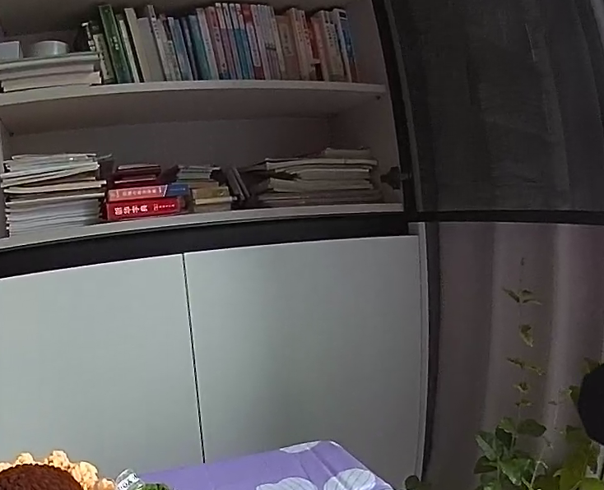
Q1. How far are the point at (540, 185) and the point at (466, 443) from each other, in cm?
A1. 60.4

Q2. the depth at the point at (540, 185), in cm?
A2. 81.2

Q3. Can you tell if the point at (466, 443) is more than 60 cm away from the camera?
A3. Yes.

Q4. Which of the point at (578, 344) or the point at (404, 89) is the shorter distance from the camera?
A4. point at (578, 344)

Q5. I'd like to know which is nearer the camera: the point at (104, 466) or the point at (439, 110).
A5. point at (104, 466)

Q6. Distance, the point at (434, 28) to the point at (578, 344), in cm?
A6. 67.0

